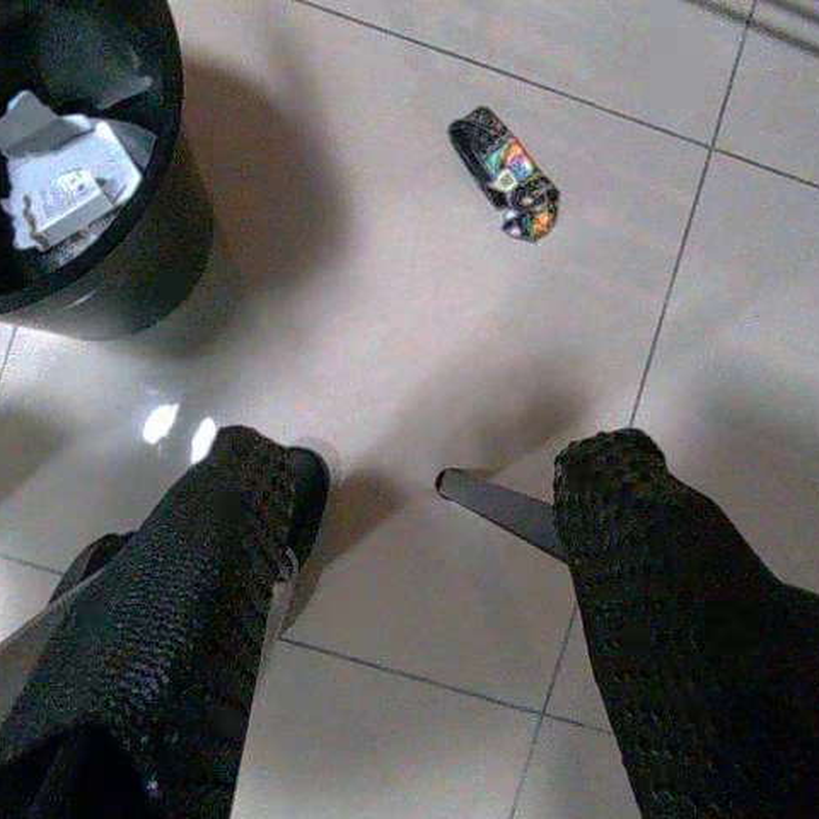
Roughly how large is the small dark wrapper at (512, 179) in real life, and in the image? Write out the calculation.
True size ≈ 12.7 cm
Edges: (472, 111), (545, 234)
Size in the image = √((545 − 472)² + (234 − 111)²) = 143 px
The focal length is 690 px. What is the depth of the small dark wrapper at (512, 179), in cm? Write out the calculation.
Distance from the camera = focal length × true size ÷ size in the image = 690 × 12.7 ÷ 143 = 61.3 cm
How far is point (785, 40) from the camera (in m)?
0.63
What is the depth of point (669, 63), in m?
0.62
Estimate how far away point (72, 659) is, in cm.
6.2
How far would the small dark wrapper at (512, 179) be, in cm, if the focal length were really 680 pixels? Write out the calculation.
Distance from the camera = focal length × true size ÷ size in the image = 680 × 12.7 ÷ 143 = 60.4 cm
